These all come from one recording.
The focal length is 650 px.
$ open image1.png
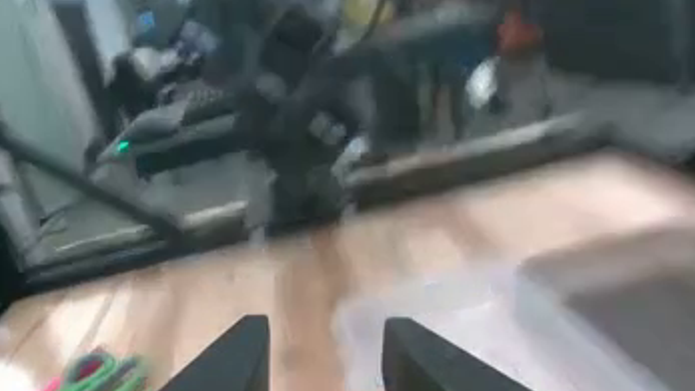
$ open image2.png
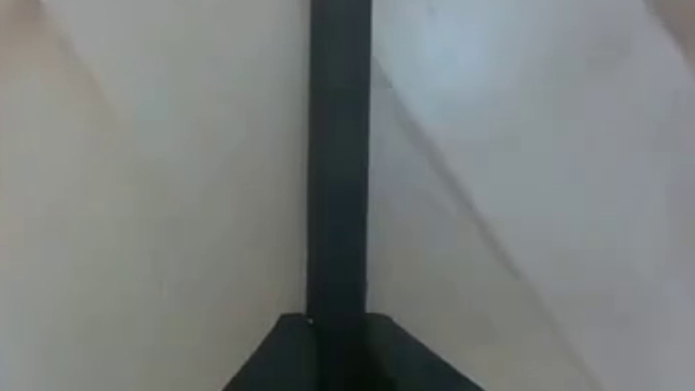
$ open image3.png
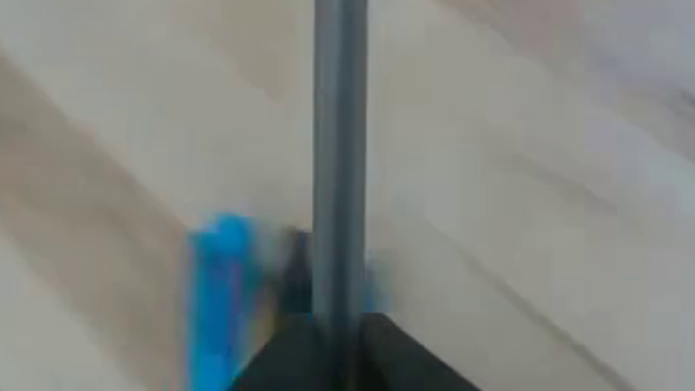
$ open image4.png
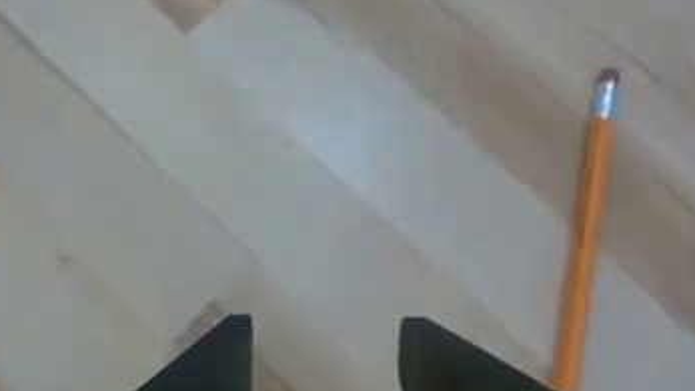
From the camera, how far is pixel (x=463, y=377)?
I'd say 0.083 metres.
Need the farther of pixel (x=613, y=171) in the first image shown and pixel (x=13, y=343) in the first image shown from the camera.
pixel (x=613, y=171) in the first image shown
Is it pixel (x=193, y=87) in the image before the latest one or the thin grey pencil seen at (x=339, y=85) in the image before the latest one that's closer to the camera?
The thin grey pencil seen at (x=339, y=85) in the image before the latest one is in front.
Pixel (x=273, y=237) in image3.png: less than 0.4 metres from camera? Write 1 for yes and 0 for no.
1
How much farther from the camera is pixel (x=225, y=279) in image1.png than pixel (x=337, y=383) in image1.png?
It's 0.210 metres deeper.
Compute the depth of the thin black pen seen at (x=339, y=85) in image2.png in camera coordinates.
Roughly 0.106 metres.
